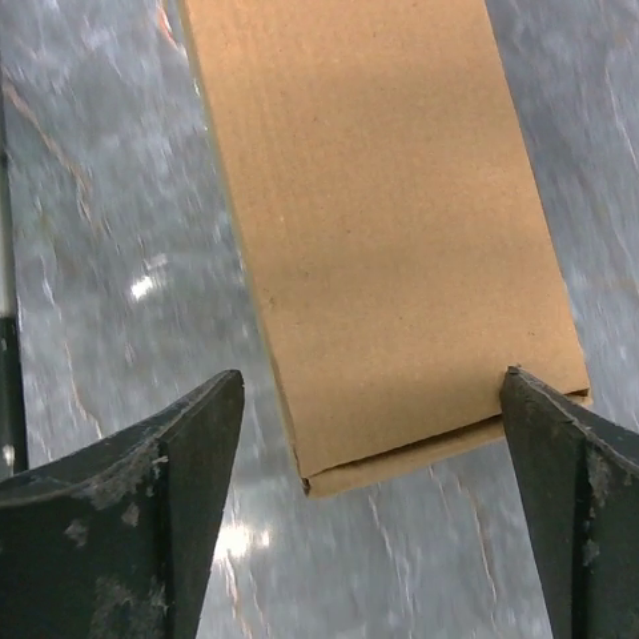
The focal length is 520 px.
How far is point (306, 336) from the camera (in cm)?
13.9
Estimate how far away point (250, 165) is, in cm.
14.2
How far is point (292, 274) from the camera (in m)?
0.141
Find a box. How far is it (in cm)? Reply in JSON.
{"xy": [390, 225], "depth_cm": 14.7}
